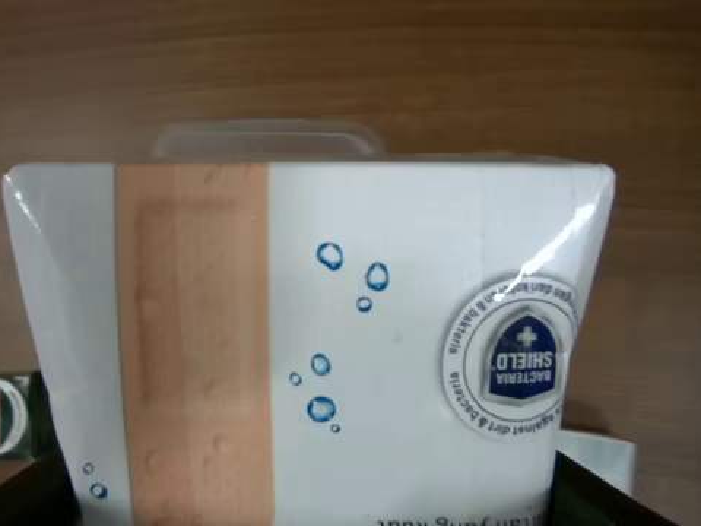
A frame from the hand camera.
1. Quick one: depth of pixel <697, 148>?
Pixel <697, 148> sits about 33.0 cm away.
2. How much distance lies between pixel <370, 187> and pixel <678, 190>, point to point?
It's about 34.6 cm.
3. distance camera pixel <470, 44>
Its depth is about 35.1 cm.
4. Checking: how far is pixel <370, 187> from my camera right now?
The depth is 6.1 cm.
